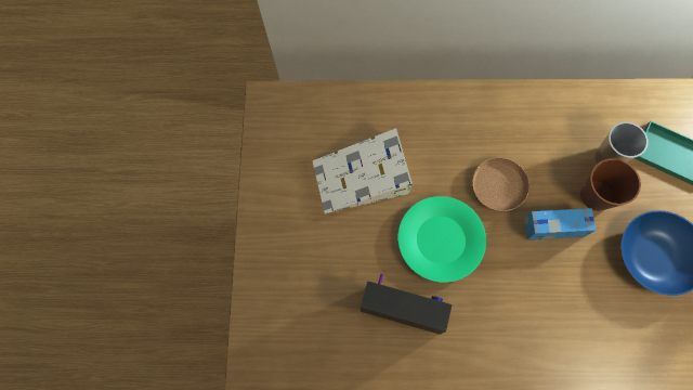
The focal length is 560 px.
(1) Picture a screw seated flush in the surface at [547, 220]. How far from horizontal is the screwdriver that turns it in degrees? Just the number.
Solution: 90
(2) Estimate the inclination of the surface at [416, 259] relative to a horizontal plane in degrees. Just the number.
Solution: 21
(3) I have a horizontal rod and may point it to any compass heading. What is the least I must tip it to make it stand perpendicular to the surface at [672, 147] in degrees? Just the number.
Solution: 90
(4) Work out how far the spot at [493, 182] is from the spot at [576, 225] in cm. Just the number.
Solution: 17.4
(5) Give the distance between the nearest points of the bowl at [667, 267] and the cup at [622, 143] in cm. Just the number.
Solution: 9.9
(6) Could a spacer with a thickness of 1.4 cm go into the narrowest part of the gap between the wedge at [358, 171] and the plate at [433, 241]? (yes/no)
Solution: yes
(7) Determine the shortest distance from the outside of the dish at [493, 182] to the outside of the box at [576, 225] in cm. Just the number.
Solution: 2.3
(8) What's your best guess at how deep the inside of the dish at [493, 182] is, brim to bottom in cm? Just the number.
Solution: 1.6
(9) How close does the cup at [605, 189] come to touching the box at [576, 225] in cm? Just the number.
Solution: 1.4
